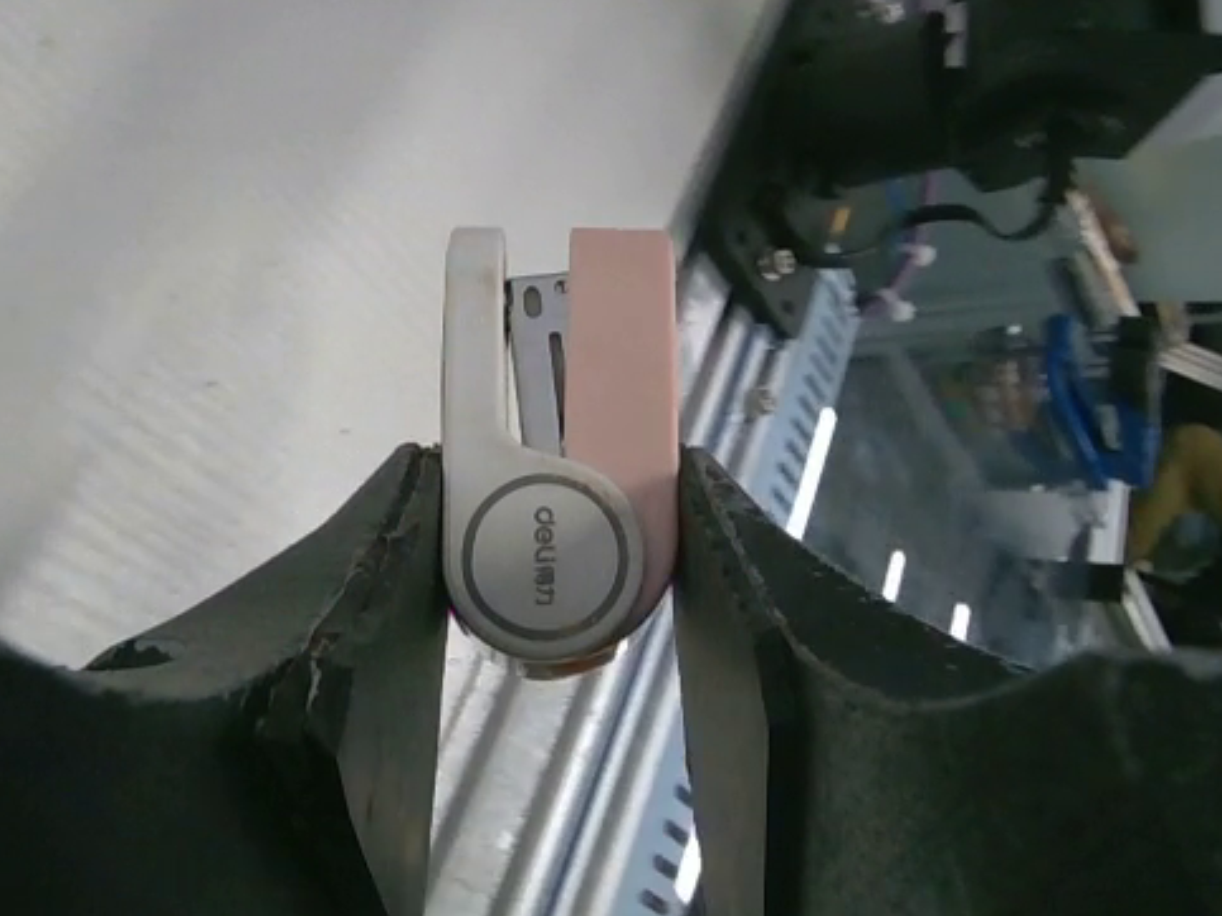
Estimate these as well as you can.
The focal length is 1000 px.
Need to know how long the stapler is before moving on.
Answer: about 0.056 metres
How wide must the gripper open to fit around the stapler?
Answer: about 0.031 metres
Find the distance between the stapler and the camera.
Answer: about 0.137 metres
